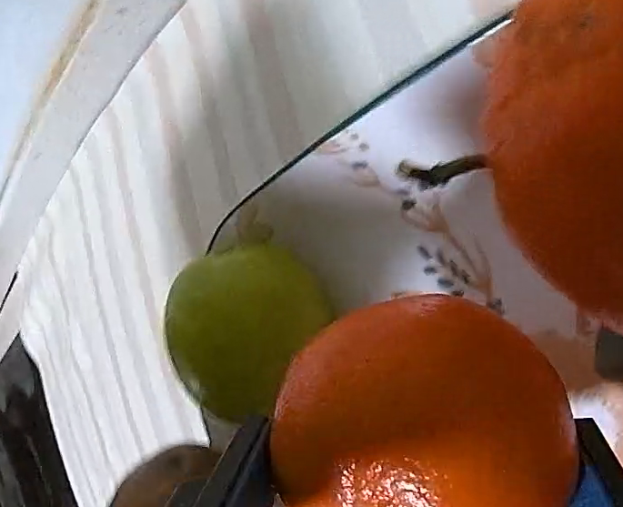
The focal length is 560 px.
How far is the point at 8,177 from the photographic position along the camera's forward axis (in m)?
0.381

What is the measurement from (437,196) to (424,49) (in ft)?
0.162

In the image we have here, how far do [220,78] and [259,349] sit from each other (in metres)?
0.137

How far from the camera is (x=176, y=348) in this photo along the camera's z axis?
16.2cm

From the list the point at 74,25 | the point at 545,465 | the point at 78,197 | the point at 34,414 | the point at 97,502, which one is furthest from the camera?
the point at 34,414

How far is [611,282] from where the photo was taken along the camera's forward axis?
73 mm

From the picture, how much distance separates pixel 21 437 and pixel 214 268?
55.7 centimetres

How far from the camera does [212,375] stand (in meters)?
0.157

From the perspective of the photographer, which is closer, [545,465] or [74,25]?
[545,465]

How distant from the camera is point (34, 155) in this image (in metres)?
0.348

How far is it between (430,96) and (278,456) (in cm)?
10.5

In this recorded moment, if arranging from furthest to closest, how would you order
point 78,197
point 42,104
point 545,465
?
point 78,197, point 42,104, point 545,465

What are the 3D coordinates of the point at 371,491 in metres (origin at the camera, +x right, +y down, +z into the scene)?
(0.009, 0.038, 0.085)

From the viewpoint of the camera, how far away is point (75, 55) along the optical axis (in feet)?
0.880

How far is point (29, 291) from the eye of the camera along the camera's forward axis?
49.7 centimetres

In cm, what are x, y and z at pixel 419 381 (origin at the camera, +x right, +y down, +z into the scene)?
(1.7, 2.1, 8.7)

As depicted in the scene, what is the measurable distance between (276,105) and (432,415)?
0.522ft

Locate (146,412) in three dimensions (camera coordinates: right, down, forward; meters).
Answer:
(-0.104, 0.096, 0.328)

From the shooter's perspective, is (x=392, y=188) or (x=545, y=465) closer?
(x=545, y=465)

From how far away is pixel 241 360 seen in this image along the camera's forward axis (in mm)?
155

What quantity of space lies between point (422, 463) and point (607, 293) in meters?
0.039

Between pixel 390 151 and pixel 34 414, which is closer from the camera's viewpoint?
pixel 390 151

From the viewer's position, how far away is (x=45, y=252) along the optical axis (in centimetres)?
44.6
